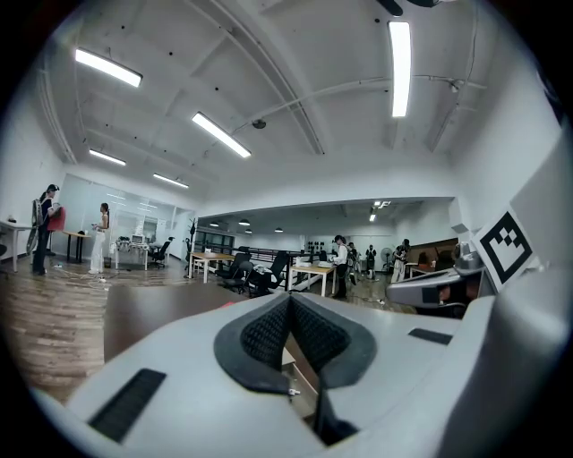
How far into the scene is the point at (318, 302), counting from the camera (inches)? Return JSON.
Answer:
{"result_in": 3.3}
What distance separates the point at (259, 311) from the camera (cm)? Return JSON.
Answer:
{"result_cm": 7.6}
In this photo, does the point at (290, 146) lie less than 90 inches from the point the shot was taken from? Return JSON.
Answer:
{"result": false}
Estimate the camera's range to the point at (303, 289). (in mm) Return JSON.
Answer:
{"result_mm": 3365}
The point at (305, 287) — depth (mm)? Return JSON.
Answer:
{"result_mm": 3481}
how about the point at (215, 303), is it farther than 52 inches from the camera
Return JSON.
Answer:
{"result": false}
